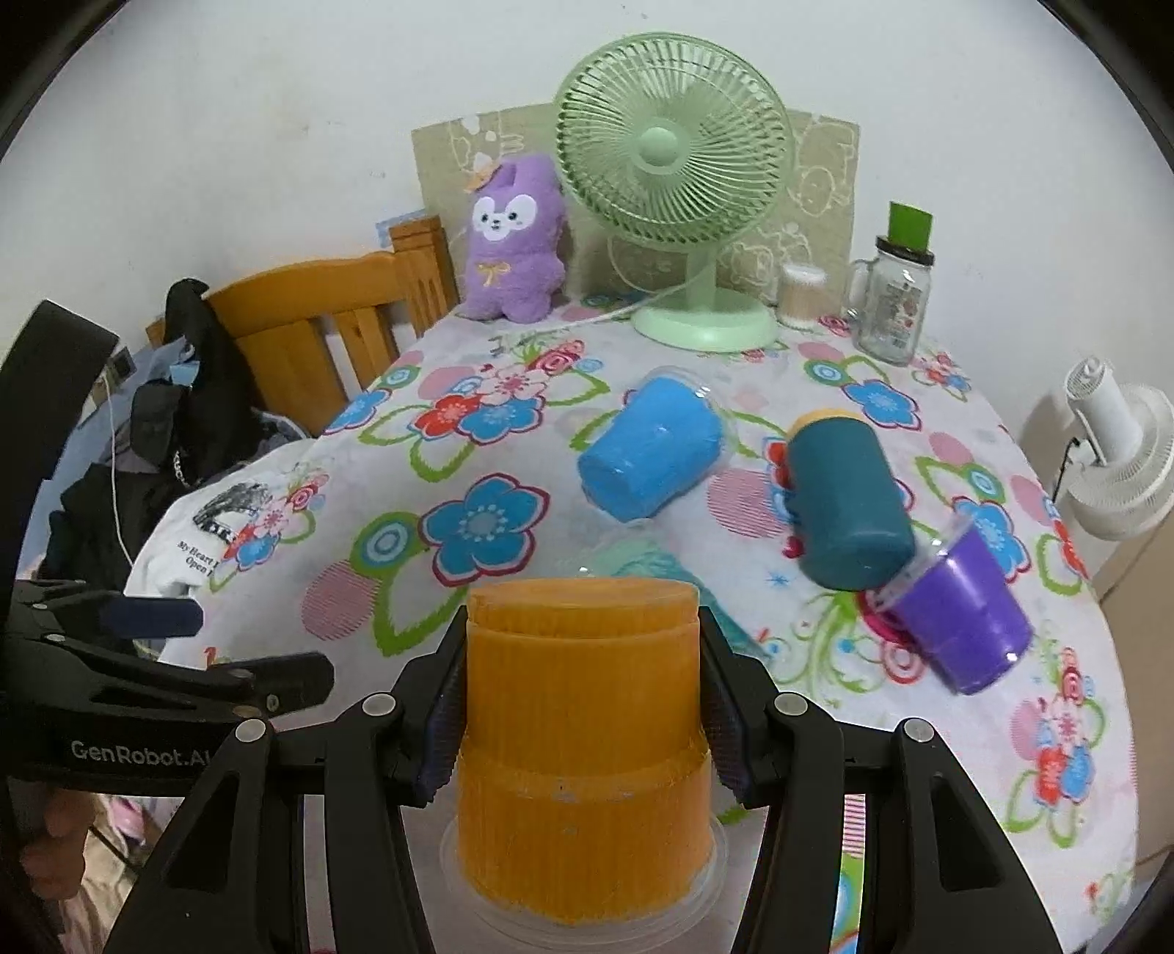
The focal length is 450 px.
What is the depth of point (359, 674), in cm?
21.1
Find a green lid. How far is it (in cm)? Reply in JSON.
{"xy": [909, 227], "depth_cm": 31.2}
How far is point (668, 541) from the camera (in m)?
0.263
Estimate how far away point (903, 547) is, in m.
0.187
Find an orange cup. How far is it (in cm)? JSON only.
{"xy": [579, 740], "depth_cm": 7.7}
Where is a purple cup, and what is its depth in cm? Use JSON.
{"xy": [960, 624], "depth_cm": 14.9}
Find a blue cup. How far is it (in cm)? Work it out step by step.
Pixel: (649, 458)
Opposite edges: (606, 511), (700, 395)
Size in the image = sqrt((700 - 606)**2 + (511 - 395)**2) = 149 px
Real size ~ 8.9 cm
Distance = focal length * real size / size in the image = 450 * 8.9 / 149 = 26.9 cm
